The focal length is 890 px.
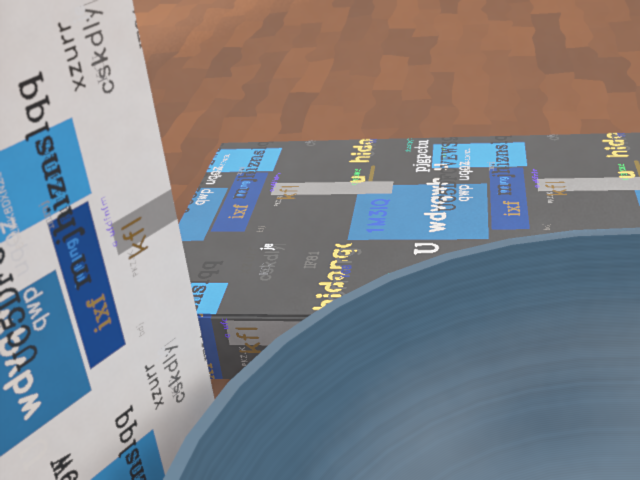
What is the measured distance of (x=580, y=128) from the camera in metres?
0.423

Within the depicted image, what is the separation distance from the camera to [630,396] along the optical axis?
0.228 meters

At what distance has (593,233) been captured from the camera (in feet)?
0.732

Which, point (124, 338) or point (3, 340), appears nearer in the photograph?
point (3, 340)

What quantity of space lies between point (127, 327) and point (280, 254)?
13.4cm

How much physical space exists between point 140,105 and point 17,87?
2.6 cm

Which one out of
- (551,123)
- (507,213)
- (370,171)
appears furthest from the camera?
(551,123)

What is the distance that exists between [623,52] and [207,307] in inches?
12.81

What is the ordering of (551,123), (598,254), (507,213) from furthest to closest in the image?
1. (551,123)
2. (507,213)
3. (598,254)

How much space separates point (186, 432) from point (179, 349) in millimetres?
21

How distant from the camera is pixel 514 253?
223 millimetres

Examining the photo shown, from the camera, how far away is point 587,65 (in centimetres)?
48.8

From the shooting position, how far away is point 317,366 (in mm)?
205

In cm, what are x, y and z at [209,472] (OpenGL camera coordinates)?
(-2.2, -4.6, -17.6)

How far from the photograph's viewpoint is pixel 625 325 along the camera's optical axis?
228 mm

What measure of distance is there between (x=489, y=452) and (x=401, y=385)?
0.029 meters

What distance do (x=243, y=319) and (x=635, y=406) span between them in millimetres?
116

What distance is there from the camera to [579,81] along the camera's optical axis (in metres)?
0.471

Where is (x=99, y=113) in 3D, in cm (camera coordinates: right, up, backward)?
(-3.8, 2.2, -15.4)

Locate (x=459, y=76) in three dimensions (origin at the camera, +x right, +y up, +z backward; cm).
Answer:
(7.7, 9.0, -49.2)

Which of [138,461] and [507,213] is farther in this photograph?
[507,213]

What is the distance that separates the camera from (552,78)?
0.477 meters

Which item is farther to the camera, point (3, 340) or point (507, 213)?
point (507, 213)
